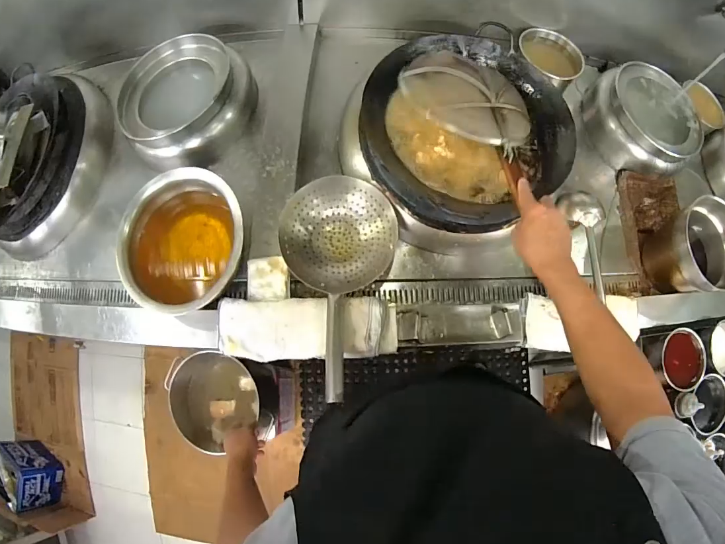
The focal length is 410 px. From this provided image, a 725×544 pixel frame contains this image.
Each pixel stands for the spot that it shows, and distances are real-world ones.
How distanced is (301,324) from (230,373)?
459mm

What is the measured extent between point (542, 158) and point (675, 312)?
58.1cm

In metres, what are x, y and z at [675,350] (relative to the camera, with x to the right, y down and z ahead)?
(0.733, 0.202, 0.750)

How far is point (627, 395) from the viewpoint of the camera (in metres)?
0.412

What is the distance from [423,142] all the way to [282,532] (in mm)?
708

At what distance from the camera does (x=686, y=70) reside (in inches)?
34.18

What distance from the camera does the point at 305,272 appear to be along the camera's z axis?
2.659 ft

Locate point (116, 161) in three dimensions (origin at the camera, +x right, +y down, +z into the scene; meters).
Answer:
(-0.754, -0.305, 1.024)

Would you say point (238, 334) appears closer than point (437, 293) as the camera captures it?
Yes

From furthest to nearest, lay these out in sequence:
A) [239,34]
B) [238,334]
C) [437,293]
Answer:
[239,34], [437,293], [238,334]

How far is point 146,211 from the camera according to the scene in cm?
78.5

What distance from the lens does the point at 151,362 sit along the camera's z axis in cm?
161.7

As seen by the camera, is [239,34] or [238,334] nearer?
[238,334]

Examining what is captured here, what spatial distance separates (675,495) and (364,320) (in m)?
0.624

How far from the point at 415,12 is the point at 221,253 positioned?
33.57 inches

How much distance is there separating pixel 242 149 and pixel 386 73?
0.439 metres

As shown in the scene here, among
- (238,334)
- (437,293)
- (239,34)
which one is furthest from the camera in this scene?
(239,34)

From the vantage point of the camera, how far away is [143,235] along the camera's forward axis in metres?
0.833

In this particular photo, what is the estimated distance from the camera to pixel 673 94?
33.96 inches

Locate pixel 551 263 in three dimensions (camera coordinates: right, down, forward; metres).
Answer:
(0.267, -0.011, 0.537)

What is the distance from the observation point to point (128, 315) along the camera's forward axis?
841 mm

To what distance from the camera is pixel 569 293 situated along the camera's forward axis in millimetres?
504
